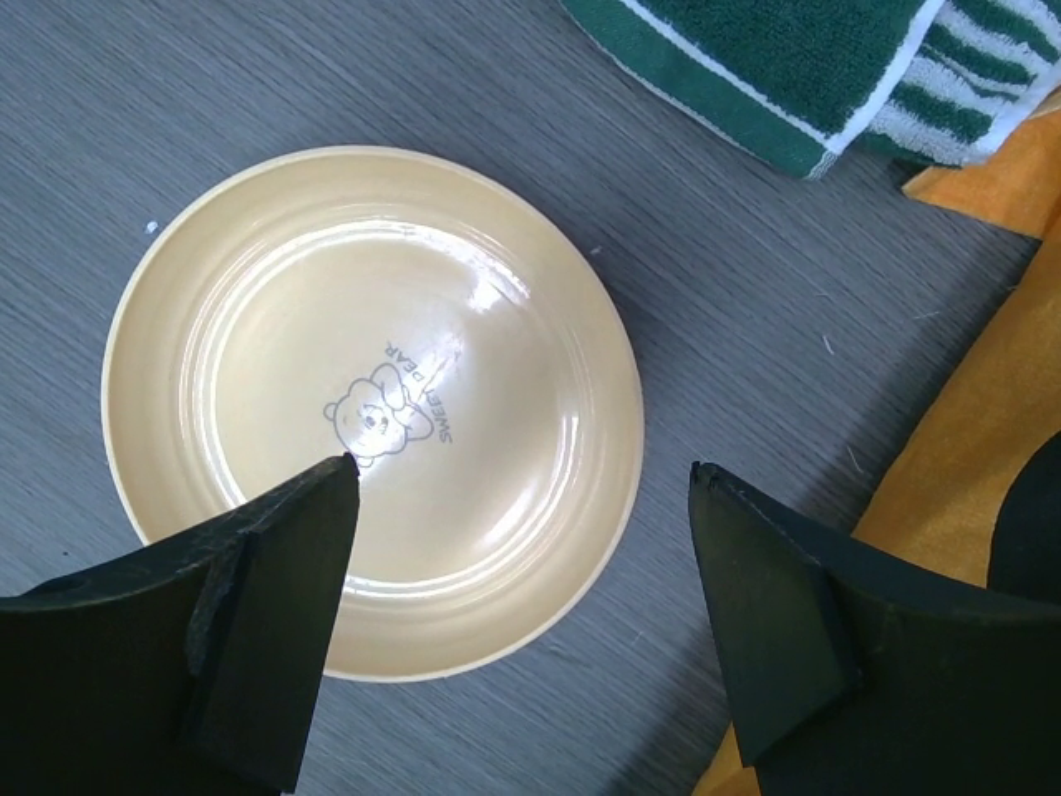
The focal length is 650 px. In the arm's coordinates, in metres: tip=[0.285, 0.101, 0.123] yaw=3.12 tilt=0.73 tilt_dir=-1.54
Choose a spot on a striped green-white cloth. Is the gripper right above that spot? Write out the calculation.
Striped green-white cloth: at (930, 82)
Spot straight below the gripper: (537, 404)
Offset right in the image ≈ 0.124 m
Offset up in the image ≈ 0.109 m
Image right, in the arm's axes = (cos(yaw), sin(yaw)) = (cos(3.12), sin(3.12)) = (-1.000, 0.022)
Image up, in the arm's axes = (-sin(yaw), cos(yaw)) = (-0.022, -1.000)
Move = offset right · image right + offset up · image up = 0.124 · (-1.000, 0.022) + 0.109 · (-0.022, -1.000) = (-0.126, -0.106) m
Target = tip + move = (0.285, 0.101) + (-0.126, -0.106) = (0.159, -0.005) m
Length of the move = √((-0.126)² + (-0.106)²) = 0.165 m
Lined up (within 0.02 m)? 0.165 ≥ 0.02, so no
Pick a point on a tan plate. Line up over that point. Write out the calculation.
Tan plate: at (370, 302)
Spot straight below the gripper: (537, 404)
Offset right in the image ≈ -0.065 m
Offset up in the image ≈ 0.039 m
Image right, in the arm's axes = (cos(yaw), sin(yaw)) = (cos(3.12), sin(3.12)) = (-1.000, 0.022)
Image up, in the arm's axes = (-sin(yaw), cos(yaw)) = (-0.022, -1.000)
Move = offset right · image right + offset up · image up = -0.065 · (-1.000, 0.022) + 0.039 · (-0.022, -1.000) = (0.064, -0.040) m
Target = tip + move = (0.285, 0.101) + (0.064, -0.040) = (0.349, 0.061) m
Length of the move = √(0.064² + (-0.040)²) = 0.075 m
Already lined up (within 0.02 m)? 0.075 ≥ 0.02, so no
